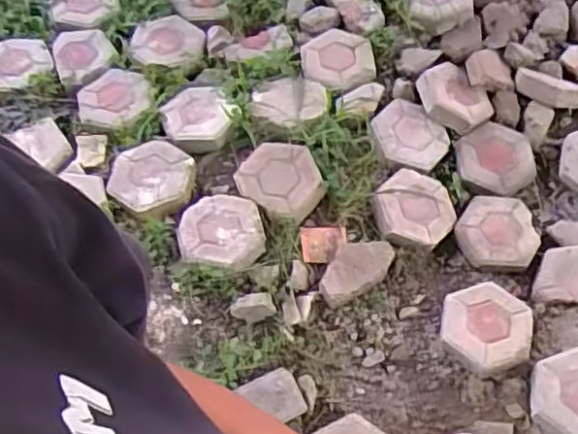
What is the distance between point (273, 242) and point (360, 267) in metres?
0.210

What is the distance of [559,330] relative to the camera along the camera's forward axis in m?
1.528

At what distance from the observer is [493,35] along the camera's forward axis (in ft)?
6.005

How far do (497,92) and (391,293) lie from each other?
62.5 centimetres

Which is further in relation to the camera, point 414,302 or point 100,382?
point 414,302

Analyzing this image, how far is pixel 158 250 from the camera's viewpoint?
1.540 m

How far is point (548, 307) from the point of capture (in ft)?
5.039

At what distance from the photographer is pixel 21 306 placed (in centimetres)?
25.0

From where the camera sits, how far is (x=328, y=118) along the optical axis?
1653 mm

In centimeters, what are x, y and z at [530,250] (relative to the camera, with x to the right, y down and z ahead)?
(57.8, 8.1, 158.3)

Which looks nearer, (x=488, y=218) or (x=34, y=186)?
(x=34, y=186)

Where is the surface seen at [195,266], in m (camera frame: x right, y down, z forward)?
(-0.206, 0.110, 1.510)

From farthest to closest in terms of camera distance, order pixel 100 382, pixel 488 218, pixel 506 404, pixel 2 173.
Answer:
pixel 488 218 > pixel 506 404 > pixel 100 382 > pixel 2 173

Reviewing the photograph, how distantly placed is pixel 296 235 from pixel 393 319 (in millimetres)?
295

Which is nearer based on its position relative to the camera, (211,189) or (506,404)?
(506,404)

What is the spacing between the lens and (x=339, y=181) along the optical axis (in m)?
1.616

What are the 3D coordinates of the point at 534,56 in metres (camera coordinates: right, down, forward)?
(0.667, -0.434, 1.814)

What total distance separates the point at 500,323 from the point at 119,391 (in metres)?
1.307

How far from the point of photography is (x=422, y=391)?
147.6 cm

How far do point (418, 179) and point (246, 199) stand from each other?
0.422 m

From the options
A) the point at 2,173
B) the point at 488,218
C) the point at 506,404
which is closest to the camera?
the point at 2,173

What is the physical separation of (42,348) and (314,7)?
1729 millimetres

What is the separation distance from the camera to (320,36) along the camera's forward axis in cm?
182.8
